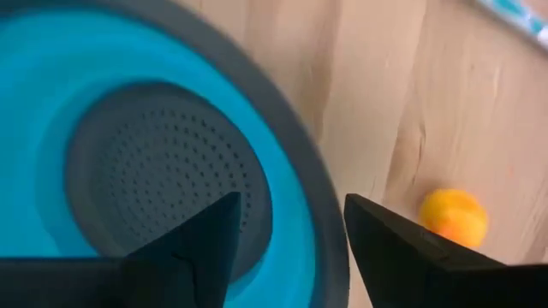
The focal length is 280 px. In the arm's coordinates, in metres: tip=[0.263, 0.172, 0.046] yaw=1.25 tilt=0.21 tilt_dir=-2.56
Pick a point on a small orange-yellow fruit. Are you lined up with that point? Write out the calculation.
Small orange-yellow fruit: at (453, 216)
Spot straight below the gripper: (306, 165)
Error right in the image: about 0.075 m
Error up in the image: about -0.018 m
Image right, in the arm's axes = (cos(yaw), sin(yaw)) = (cos(1.25), sin(1.25)) = (0.315, 0.949)
Image up, in the arm's axes = (-sin(yaw), cos(yaw)) = (-0.949, 0.315)
Move = error right * image right + error up * image up = 0.075 * (0.315, 0.949) + (-0.018) * (-0.949, 0.315) = (0.041, 0.066) m
New position = tip + move = (0.263, 0.172) + (0.041, 0.066) = (0.304, 0.238) m
Distance to move = sqrt(0.041^2 + 0.066^2) = 0.078 m
Lined up (within 0.02 m)? 0.078 >= 0.02, so no
